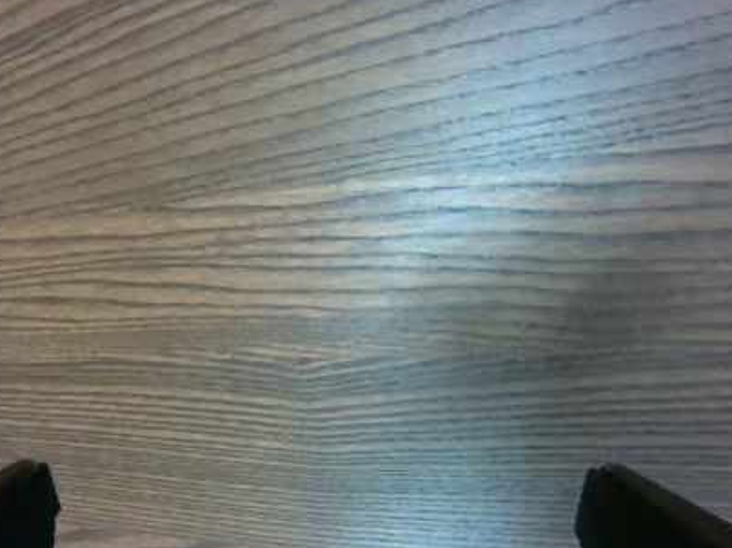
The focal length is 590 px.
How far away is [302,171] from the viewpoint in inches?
9.64

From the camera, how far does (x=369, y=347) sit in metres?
0.246

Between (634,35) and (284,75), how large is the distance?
130mm

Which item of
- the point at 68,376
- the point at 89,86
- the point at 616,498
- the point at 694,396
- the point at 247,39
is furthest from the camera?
the point at 68,376

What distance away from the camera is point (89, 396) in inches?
11.35

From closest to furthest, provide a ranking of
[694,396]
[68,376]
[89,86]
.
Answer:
1. [694,396]
2. [89,86]
3. [68,376]

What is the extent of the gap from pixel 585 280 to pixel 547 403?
4.9 centimetres

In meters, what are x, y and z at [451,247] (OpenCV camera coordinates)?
(0.033, -0.010, 0.233)

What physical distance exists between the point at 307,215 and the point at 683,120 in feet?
0.459

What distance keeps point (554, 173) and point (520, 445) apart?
0.345 feet

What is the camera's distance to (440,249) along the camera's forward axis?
0.234 m

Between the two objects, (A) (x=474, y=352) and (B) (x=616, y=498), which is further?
(A) (x=474, y=352)

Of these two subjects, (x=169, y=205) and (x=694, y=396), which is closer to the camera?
(x=694, y=396)

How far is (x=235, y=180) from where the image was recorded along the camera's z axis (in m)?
0.253

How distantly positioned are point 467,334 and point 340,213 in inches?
2.77

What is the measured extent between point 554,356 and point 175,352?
167 millimetres

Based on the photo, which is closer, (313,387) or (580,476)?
(580,476)

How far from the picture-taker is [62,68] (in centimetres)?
26.9

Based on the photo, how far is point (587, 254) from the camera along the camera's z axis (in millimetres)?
221

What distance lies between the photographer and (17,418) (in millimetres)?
303

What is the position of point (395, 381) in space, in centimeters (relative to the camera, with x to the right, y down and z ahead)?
(1.2, 4.5, 24.5)

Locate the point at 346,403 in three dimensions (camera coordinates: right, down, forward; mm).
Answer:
(-9, 56, 252)

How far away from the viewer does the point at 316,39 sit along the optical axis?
0.237m
